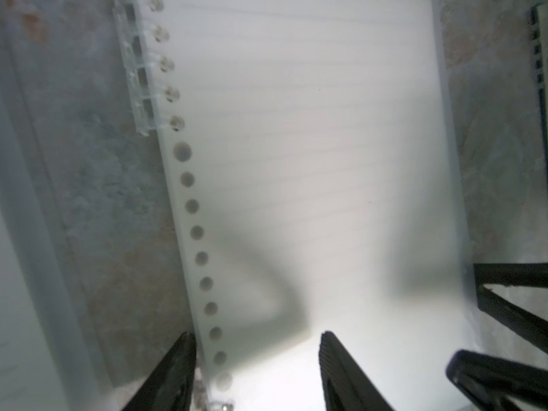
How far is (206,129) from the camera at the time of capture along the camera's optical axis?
0.306ft

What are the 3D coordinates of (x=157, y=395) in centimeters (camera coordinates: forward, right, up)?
(6.0, -3.2, -4.9)

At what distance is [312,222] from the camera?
4.41 inches

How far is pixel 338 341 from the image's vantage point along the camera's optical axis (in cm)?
8.5

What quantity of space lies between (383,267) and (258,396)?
8.6cm

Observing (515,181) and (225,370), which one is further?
(515,181)

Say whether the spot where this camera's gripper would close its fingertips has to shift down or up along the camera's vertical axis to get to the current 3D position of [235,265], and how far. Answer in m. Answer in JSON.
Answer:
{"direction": "up", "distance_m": 0.027}

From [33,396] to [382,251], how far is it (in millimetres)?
157

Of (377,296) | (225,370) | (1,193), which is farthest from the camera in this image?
(377,296)

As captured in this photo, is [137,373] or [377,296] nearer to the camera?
[137,373]

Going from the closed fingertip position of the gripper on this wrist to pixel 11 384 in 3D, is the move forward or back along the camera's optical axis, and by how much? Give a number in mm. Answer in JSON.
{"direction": "back", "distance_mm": 23}

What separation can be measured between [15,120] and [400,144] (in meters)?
0.167

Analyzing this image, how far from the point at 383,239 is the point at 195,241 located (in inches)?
3.79

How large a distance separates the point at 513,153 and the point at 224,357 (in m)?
0.218

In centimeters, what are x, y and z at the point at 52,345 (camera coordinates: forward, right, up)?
(7.6, -8.0, -4.7)

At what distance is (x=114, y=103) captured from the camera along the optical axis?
8.5 cm

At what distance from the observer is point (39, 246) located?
7.5 cm

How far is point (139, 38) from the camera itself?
0.086 m

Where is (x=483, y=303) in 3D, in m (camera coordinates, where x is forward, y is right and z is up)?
(0.148, 0.126, -0.056)

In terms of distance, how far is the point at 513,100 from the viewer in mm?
167

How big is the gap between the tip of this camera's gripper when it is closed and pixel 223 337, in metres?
0.016

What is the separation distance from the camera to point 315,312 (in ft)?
0.379

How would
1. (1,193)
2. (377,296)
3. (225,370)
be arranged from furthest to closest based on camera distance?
(377,296) > (225,370) > (1,193)

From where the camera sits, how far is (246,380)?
0.340ft

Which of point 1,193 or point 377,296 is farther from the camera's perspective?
point 377,296

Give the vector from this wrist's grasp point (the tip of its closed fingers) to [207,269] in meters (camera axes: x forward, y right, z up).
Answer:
(0.002, -0.022, 0.026)

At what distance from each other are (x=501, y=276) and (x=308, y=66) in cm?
15.1
